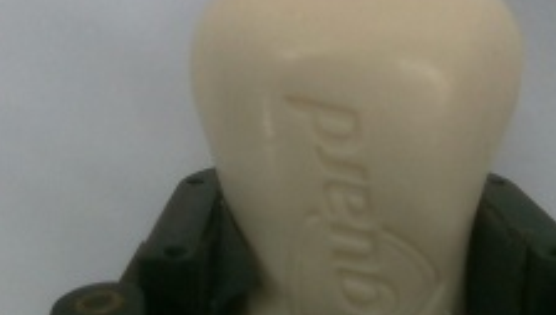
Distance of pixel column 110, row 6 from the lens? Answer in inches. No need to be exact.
5 inches
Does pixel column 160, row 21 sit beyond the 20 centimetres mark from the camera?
no
